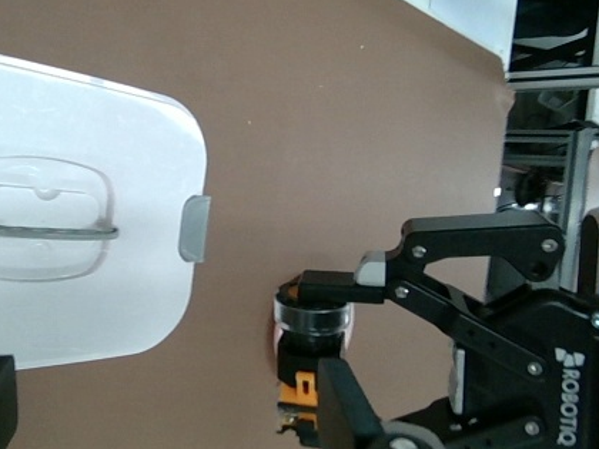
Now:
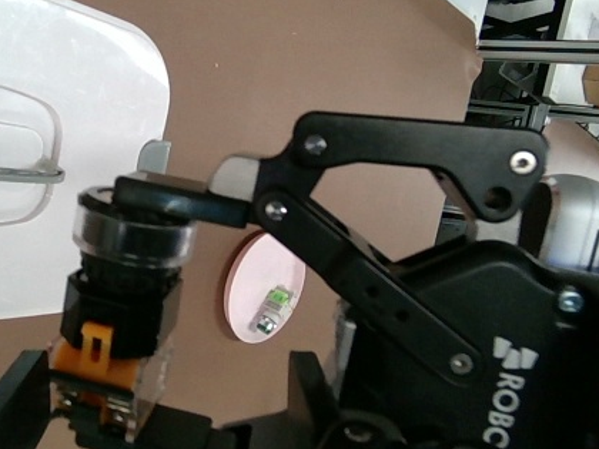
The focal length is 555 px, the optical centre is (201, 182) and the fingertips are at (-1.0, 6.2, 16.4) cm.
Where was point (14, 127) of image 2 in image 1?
[74, 193]
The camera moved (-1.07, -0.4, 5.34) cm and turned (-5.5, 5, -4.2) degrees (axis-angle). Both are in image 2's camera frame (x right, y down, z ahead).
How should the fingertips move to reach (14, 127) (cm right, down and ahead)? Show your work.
Match in image 1: (74, 193)
Lens distortion: small
Without the rotation = (74, 193) rotated by (5.5, -5, 4.2) degrees = (23, 128)
Disparity in x = 23 − 14 = 9 px, too small to triangulate
Depth by eye ≈ 37.6 cm
Right of the camera = (x − centre x) × depth ÷ focal length = (14 − 201) × 37.6 ÷ 555 = -12.7 cm
Down from the camera = (y − centre y) × depth ÷ focal length = (127 − 182) × 37.6 ÷ 555 = -3.7 cm
Offset = (right, down, depth) − fingertips = (-12.7, -3.7, 37.6) − (-1.0, 6.2, 16.4) = (-11.7, -9.9, 21.2) cm
Between the fingers? no
